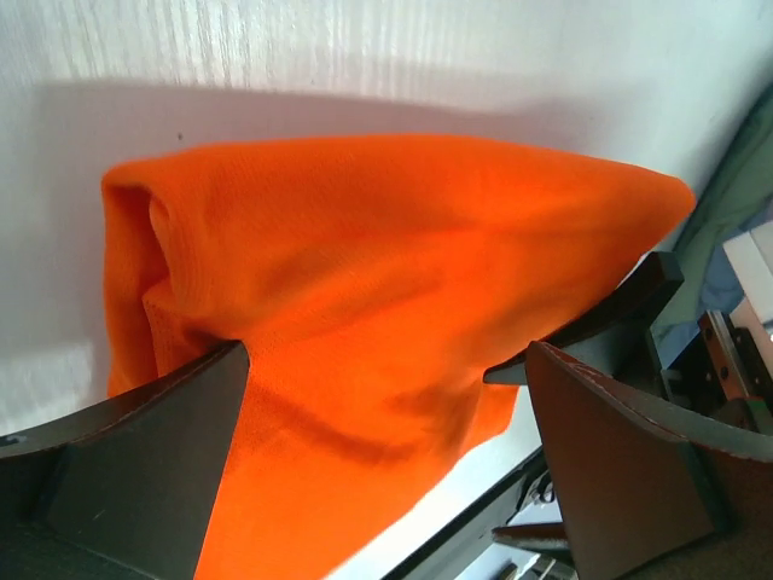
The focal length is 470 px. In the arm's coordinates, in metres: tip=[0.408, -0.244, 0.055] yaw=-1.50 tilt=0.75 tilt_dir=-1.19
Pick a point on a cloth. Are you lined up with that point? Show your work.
Cloth: at (379, 268)
Going straight down, the gripper lands at: (333, 322)
Offset right in the image ≈ 0.018 m
Offset up in the image ≈ 0.017 m
Image right, in the arm's axes = (cos(yaw), sin(yaw)) = (cos(-1.50), sin(-1.50)) = (0.071, -0.997)
Image up, in the arm's axes = (-sin(yaw), cos(yaw)) = (0.997, 0.071)
Move = offset right · image right + offset up · image up = 0.018 · (0.071, -0.997) + 0.017 · (0.997, 0.071) = (0.018, -0.017) m
Goal = tip + move = (0.408, -0.244) + (0.018, -0.017) = (0.426, -0.261) m
Distance to move = √(0.018² + (-0.017)²) = 0.025 m
Lined up (within 0.02 m)? 0.025 ≥ 0.02, so no
